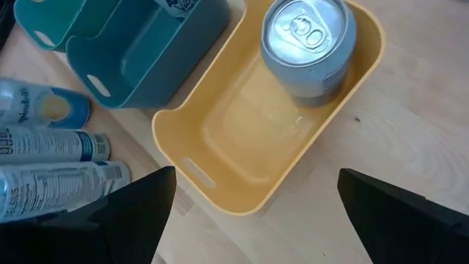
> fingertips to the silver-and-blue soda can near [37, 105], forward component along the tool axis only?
8.5 inches
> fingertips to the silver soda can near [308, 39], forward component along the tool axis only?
2.7 inches
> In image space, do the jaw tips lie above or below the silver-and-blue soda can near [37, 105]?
below
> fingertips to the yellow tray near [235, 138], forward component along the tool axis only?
7.0 inches
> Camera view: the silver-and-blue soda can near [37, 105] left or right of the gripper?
left
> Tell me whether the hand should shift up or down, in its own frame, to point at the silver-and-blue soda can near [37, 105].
down
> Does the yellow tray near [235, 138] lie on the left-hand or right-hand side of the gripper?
left
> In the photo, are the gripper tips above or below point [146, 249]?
above
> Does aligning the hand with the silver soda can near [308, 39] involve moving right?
yes
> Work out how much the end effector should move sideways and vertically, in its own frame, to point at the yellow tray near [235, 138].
left by 0.4 inches, down by 2.1 inches
